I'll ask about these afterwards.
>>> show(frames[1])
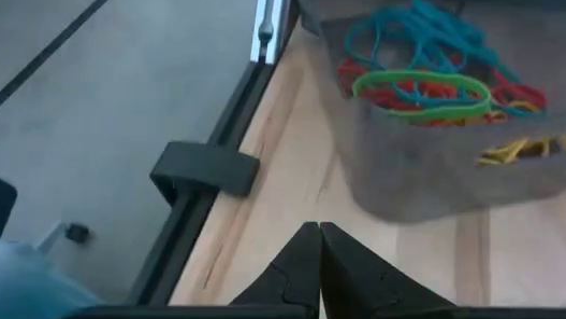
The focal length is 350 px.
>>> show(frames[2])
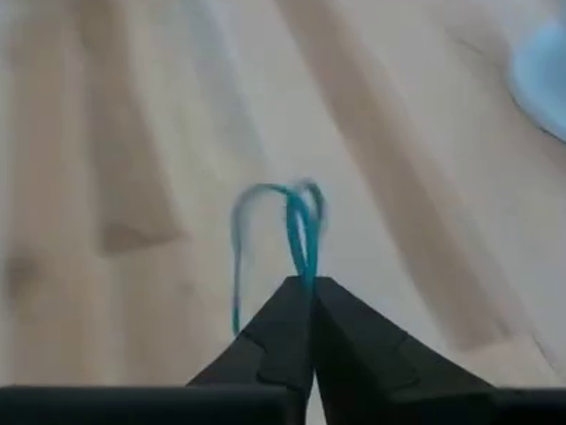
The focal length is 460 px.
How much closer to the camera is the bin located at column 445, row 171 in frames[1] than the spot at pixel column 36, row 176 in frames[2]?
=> 7.8 cm
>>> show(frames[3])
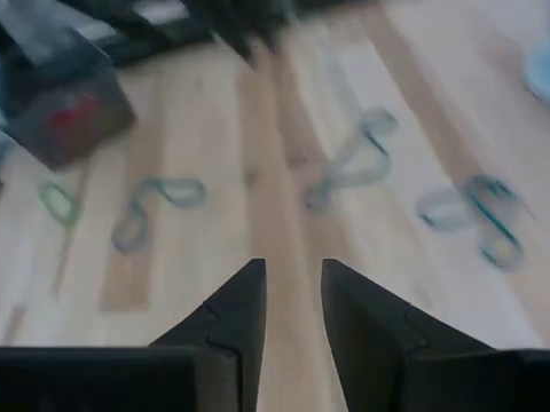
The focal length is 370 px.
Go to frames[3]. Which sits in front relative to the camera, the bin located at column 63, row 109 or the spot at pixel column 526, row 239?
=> The spot at pixel column 526, row 239
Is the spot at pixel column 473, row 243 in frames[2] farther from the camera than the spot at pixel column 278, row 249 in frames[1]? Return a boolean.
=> True
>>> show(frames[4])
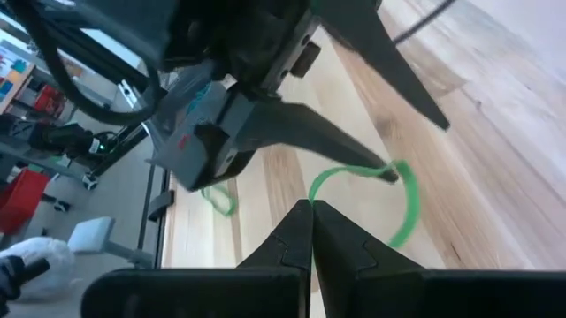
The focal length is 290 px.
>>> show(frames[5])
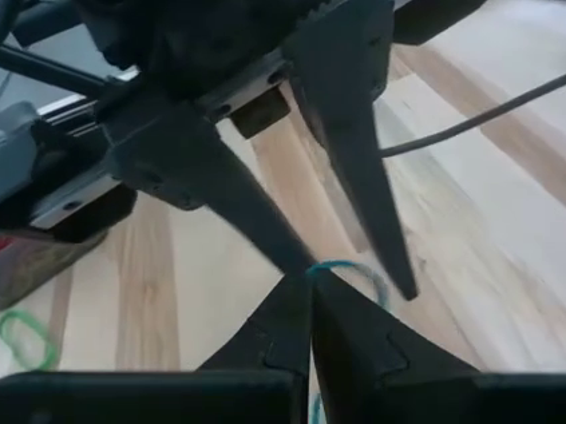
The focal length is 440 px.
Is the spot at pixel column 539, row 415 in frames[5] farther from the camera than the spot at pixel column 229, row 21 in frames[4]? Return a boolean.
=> False
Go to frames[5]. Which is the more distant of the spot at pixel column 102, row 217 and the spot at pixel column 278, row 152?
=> The spot at pixel column 278, row 152
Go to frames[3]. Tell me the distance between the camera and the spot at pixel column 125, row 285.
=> 31.6 cm
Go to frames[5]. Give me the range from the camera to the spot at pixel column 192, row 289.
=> 31.4 cm
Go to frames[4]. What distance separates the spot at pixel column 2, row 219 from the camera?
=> 232.5 cm
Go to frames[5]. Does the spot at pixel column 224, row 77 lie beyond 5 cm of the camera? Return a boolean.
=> True
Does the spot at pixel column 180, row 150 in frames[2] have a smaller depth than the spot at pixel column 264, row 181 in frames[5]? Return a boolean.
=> True
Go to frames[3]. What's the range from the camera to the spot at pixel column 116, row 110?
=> 43.1 cm
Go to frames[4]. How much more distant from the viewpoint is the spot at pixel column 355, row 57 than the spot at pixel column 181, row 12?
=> 24.0 cm
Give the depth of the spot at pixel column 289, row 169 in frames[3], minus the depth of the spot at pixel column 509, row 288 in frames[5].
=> 10.8 cm
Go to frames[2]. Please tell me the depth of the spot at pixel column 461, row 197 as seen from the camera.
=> 23.0 cm
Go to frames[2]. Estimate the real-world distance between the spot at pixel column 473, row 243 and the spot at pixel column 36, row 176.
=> 21.7 cm
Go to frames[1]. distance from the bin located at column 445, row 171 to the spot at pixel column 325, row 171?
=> 6.8 cm
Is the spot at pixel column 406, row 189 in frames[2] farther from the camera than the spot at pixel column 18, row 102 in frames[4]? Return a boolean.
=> False
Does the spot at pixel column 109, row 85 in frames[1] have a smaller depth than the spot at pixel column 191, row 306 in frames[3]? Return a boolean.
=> False
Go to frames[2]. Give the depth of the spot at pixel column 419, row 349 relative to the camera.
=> 7.0 cm
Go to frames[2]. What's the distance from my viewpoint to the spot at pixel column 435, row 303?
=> 19.9 cm
